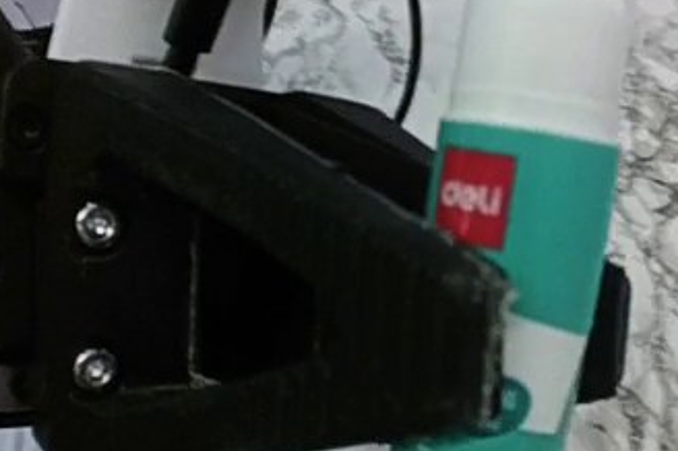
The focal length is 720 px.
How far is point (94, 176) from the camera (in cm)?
9.5
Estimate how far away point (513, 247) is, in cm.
6.6
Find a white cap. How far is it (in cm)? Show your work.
Position in the image: (544, 50)
Edges: (464, 41), (624, 65)
Span in the image = sqrt((624 - 464)^2 + (65 - 41)^2) = 162 px
Real span: about 1.6 cm
Depth = focal length * real span / span in the image = 720 * 1.6 / 162 = 7.1 cm
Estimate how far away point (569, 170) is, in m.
0.07
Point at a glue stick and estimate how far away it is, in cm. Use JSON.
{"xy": [526, 170], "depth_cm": 6.5}
